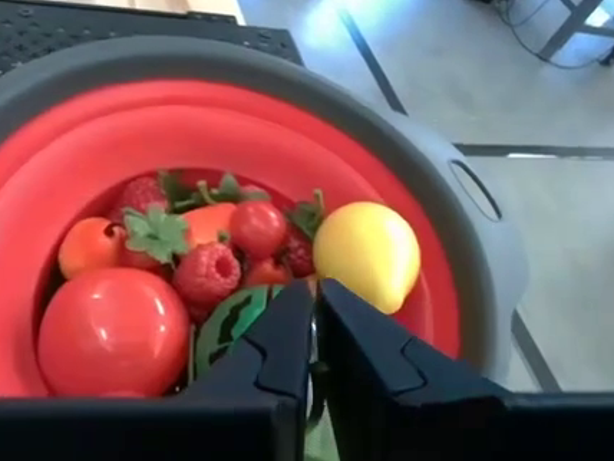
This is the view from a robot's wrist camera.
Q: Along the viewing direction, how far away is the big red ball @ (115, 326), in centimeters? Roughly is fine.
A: Approximately 16 cm
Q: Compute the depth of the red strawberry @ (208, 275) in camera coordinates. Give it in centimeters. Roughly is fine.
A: Approximately 17 cm
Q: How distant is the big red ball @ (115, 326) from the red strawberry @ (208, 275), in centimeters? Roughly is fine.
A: Approximately 4 cm
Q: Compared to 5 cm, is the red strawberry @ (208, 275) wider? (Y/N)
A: N
